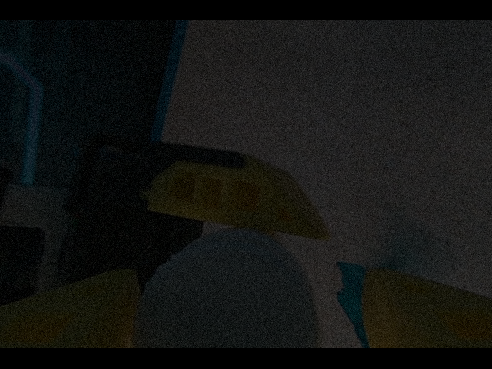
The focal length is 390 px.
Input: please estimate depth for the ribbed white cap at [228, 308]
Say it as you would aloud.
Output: Eight centimetres.
